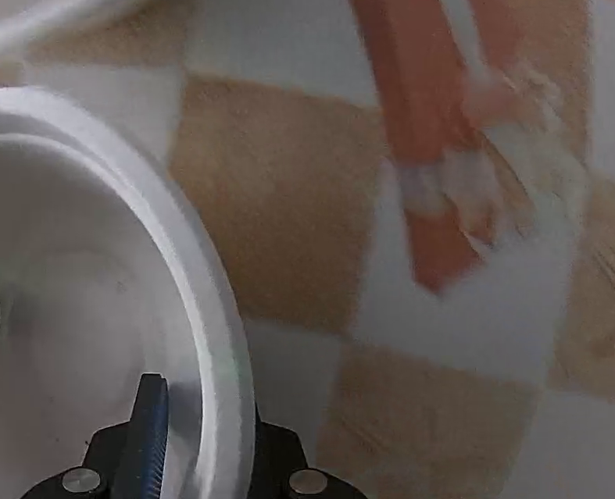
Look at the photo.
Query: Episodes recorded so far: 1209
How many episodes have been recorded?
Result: So far, 1209 episodes have been recorded.
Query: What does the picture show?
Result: A black gripper holds the rim of a round white container above a checkered surface with a blurry reddish pattern at the upper right.
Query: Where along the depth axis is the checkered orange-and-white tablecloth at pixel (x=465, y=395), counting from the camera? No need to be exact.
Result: 0.15 metres.
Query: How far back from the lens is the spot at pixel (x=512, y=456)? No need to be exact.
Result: 0.15 metres.
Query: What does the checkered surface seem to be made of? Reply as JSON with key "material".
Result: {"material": "fabric or plastic sheeting"}
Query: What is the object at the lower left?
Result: A round white container
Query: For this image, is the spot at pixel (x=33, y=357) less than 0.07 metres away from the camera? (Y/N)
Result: N.
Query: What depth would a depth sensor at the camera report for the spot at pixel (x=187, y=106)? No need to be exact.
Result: 0.15 metres.
